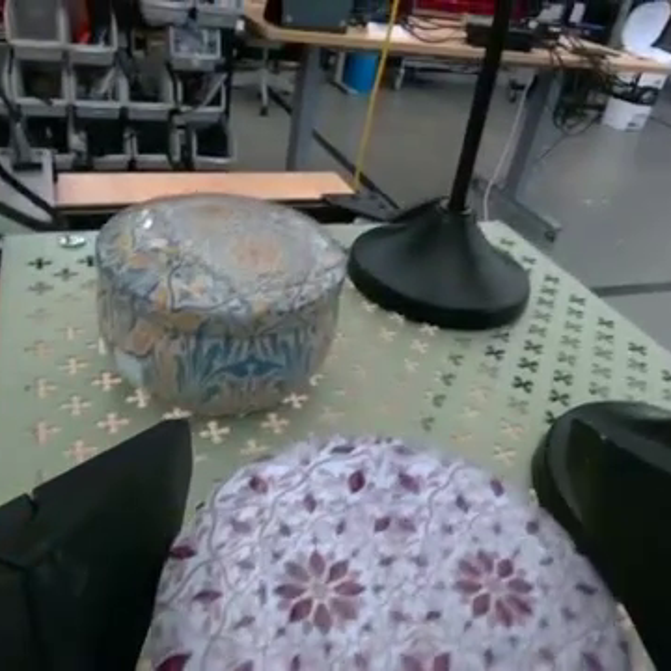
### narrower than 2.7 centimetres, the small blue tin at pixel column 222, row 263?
No

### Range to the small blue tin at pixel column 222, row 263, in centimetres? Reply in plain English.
The camera sees the small blue tin at pixel column 222, row 263 at a depth of 13.3 centimetres.

